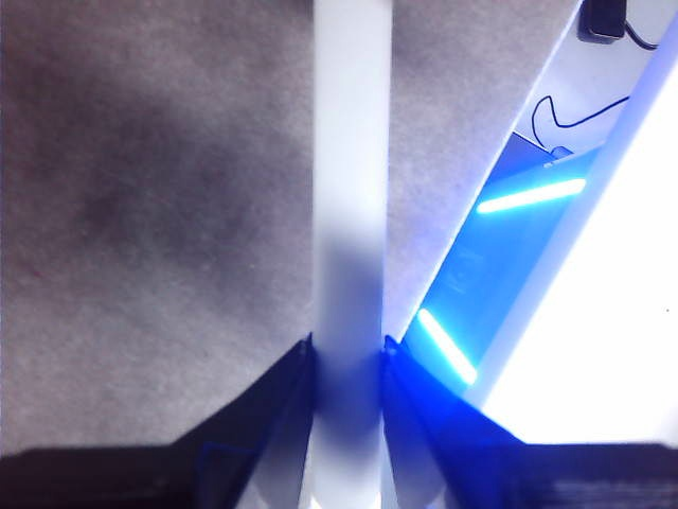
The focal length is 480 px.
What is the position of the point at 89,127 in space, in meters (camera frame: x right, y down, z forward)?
(-0.103, -0.051, 0.193)

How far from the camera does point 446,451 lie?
2.99 inches

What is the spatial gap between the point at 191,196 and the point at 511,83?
146mm

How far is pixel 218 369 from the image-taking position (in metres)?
0.206

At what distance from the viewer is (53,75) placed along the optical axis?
0.190m

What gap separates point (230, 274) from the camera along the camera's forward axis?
20.3cm

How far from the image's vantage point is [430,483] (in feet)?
0.274

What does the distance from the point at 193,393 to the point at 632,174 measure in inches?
8.67

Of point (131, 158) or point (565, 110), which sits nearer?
point (131, 158)

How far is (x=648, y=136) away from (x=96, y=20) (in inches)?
9.56

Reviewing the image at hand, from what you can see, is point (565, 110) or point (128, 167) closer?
point (128, 167)

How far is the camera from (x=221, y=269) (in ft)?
0.665

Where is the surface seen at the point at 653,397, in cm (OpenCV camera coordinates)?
(14.9, 6.9, 23.5)

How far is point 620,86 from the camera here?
106.3cm

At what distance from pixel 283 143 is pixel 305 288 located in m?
0.062

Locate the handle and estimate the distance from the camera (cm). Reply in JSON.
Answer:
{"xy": [349, 211], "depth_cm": 11.0}

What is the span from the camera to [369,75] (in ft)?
0.351

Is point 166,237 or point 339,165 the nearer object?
point 339,165
